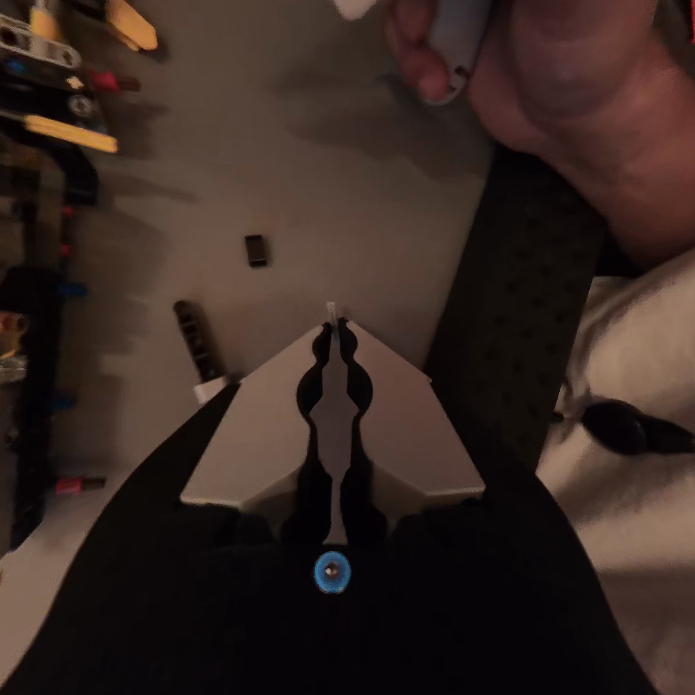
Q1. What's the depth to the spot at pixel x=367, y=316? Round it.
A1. 18 centimeters from the camera.

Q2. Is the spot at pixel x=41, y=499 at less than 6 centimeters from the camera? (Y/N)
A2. N

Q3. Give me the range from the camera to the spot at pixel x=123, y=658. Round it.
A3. It's roughly 4 centimeters from the lens.

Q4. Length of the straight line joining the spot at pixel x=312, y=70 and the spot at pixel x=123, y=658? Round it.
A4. roughly 23 centimeters

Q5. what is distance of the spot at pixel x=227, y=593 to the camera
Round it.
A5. It's roughly 5 centimeters from the lens.

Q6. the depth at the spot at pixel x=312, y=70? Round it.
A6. The camera is 17 centimeters from the spot at pixel x=312, y=70.

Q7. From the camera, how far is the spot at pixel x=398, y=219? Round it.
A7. Around 19 centimeters.

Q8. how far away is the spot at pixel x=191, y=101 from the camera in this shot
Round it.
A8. I'd estimate 15 centimeters.

